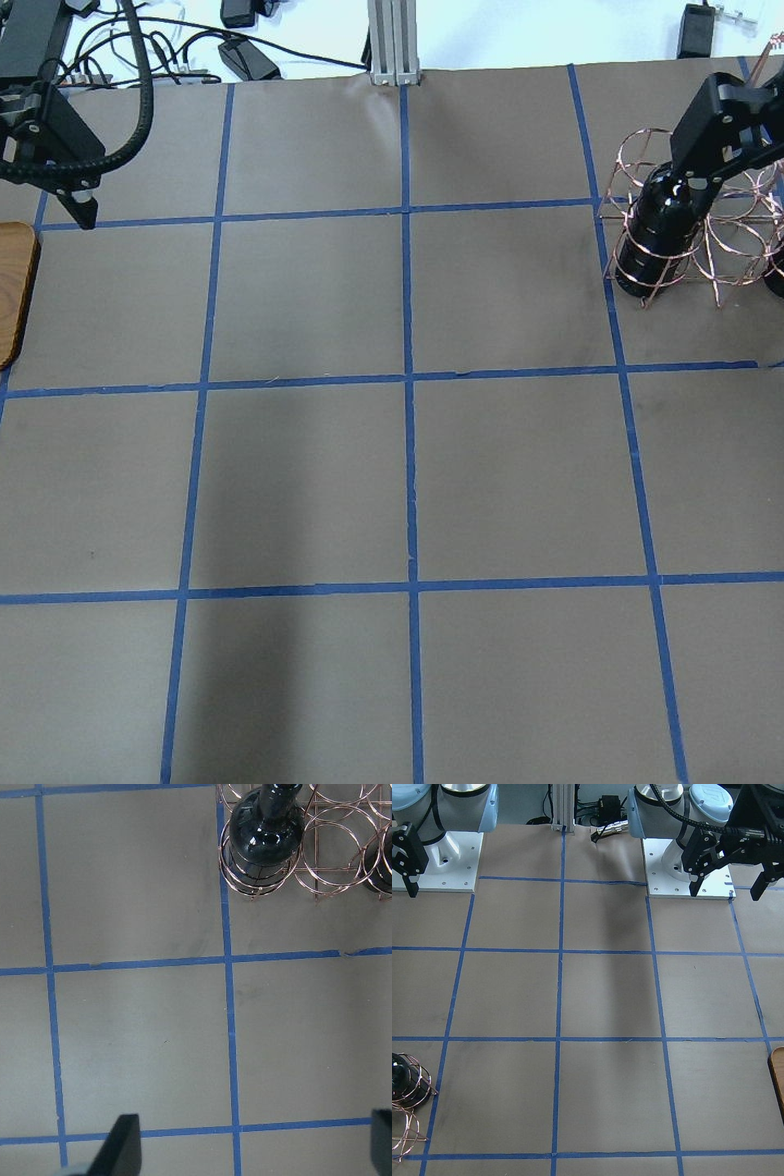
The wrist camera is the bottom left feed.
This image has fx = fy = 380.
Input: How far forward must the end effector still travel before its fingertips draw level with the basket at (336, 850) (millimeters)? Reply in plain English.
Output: Projected onto the approach axis, the distance from the fingertips to the basket at (336, 850) comes to 372 millimeters.
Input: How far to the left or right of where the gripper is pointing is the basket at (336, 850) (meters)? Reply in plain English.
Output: I need to move sideways to line up with the basket at (336, 850), and the move is 0.139 meters right.
